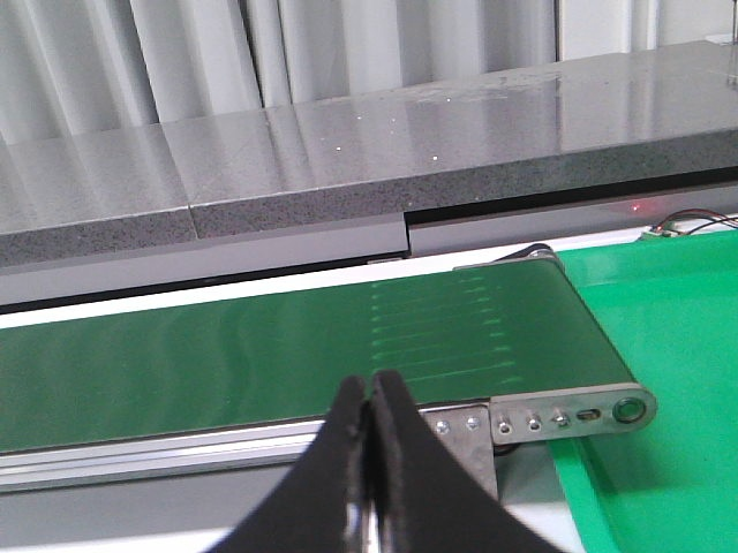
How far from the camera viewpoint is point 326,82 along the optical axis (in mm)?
1159

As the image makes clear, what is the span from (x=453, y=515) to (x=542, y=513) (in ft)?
0.920

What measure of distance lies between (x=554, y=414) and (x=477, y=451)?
0.045 meters

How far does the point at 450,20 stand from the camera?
1101 mm

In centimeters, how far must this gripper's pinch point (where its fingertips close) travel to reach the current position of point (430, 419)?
19.1

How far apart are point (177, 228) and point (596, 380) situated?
0.457m

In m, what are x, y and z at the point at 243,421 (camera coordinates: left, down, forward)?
(0.066, 0.086, 0.310)

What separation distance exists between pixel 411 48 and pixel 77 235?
750mm

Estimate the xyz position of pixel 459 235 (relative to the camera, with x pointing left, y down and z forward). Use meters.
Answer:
(-0.104, -0.030, 0.624)

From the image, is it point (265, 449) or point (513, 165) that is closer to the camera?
point (265, 449)

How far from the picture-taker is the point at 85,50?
1130 mm

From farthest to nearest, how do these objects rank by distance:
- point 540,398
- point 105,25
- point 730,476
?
1. point 105,25
2. point 730,476
3. point 540,398

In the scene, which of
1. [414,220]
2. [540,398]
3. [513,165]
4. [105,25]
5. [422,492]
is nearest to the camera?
[422,492]

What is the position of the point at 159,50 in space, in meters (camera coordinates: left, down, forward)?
(0.401, -0.416, 1.117)

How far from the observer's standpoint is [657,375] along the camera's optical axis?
0.390m

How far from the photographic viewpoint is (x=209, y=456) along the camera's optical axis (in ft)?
1.025

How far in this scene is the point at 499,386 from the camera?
301mm

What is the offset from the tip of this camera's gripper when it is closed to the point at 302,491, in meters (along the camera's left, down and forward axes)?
(0.011, -0.002, -0.043)

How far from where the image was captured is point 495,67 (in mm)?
1134

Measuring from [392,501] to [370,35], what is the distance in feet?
3.732

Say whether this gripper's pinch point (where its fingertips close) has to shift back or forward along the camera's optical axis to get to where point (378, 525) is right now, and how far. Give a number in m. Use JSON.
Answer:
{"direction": "back", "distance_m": 0.021}

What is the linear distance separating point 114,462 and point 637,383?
28.1cm

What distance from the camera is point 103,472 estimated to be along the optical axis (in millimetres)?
320

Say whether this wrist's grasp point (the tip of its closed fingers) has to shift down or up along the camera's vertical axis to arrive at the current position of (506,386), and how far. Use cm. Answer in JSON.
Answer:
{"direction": "down", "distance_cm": 3.3}

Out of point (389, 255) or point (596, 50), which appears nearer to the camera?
point (389, 255)

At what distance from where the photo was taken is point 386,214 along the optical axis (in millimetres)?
608

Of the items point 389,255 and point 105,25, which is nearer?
point 389,255
